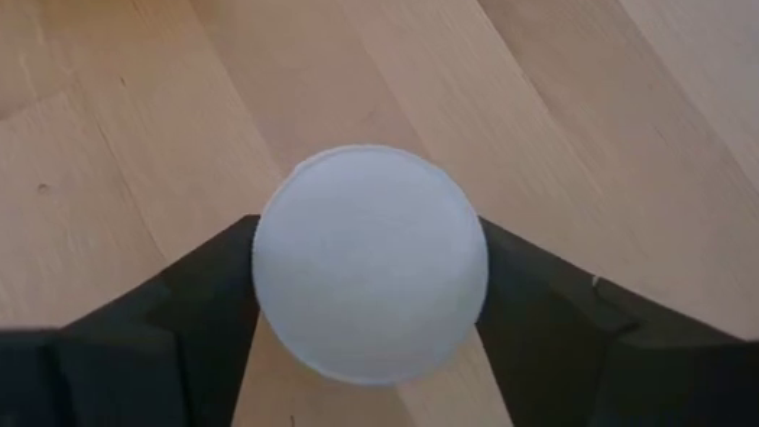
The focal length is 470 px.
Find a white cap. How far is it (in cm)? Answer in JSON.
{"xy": [370, 258], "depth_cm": 9.2}
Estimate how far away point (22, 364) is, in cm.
3.4
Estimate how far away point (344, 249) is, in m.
0.09
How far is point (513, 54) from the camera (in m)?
0.17
